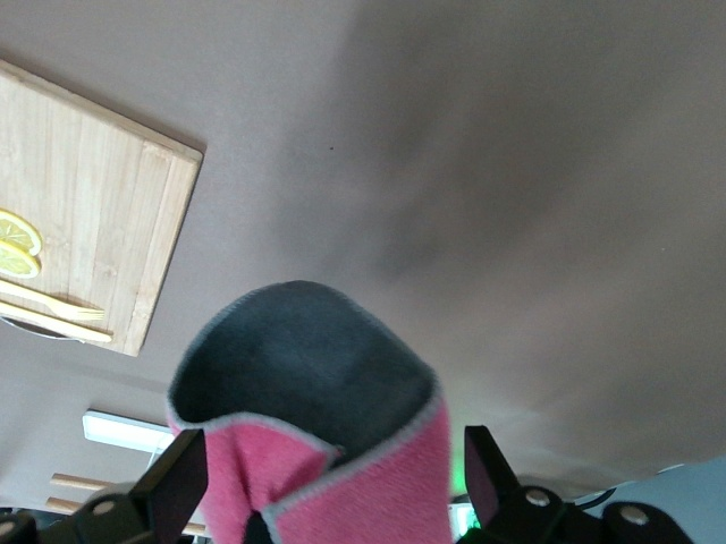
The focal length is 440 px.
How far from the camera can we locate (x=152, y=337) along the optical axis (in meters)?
0.542

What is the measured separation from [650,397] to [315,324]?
55.4cm

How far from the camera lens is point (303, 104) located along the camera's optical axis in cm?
31.9

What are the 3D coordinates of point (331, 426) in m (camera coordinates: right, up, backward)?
(-0.017, -0.079, -0.225)

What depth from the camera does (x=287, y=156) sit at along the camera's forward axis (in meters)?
0.350

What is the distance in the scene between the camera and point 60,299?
0.474m

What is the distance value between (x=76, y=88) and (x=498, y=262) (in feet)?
1.233

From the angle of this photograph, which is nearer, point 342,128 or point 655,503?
point 342,128

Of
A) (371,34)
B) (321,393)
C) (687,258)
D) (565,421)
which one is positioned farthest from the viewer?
(565,421)

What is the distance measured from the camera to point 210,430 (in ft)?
0.575

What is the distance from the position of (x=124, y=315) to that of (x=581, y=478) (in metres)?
0.820

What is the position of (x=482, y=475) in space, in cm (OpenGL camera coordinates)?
(3.3, -5.7, -12.3)

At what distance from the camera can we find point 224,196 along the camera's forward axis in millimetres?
382

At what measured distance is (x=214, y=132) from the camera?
13.29 inches

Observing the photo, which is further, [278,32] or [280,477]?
[278,32]

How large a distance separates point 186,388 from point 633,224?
1.230 feet

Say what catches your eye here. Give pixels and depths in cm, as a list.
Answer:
- cloth (301, 368): 23.3 cm

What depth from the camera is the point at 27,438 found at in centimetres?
80.2
